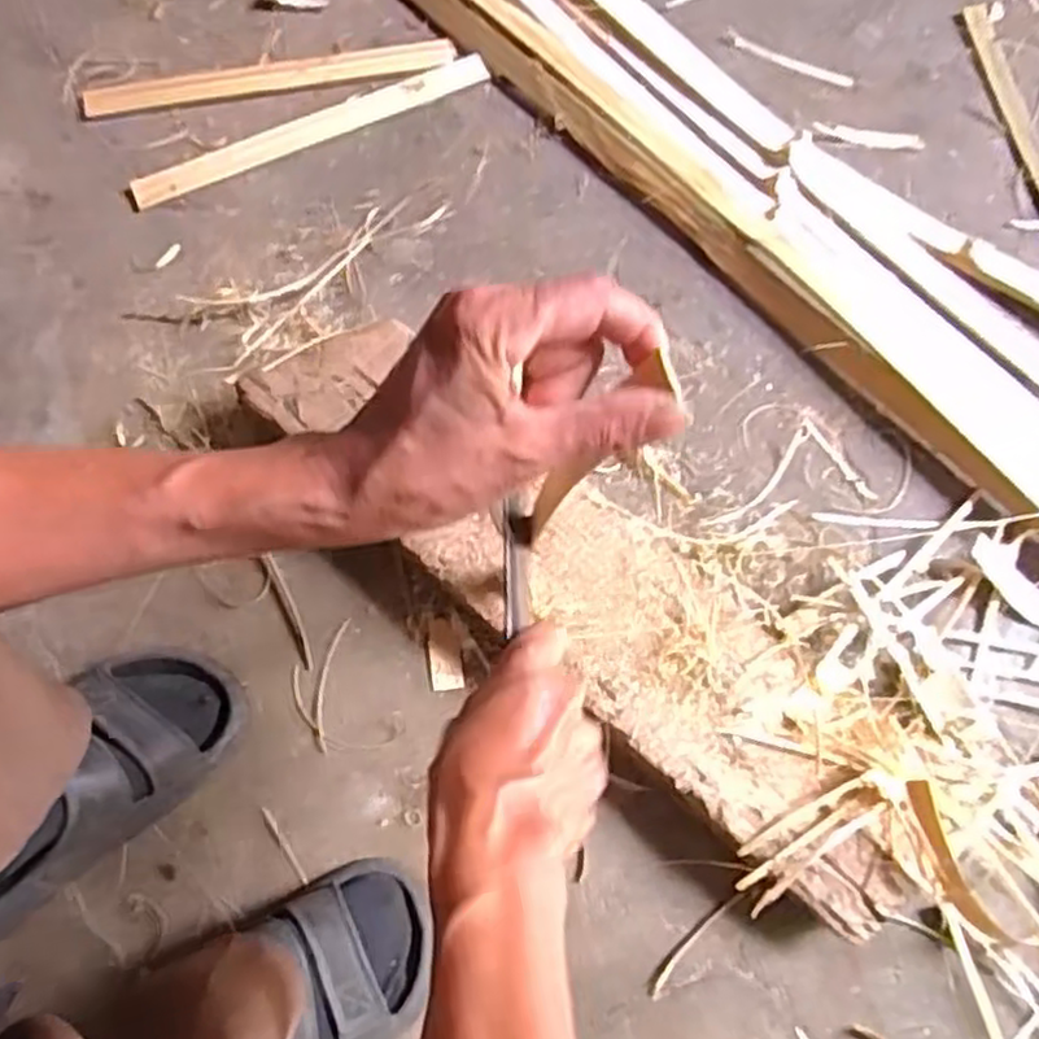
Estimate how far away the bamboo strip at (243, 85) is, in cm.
73.5
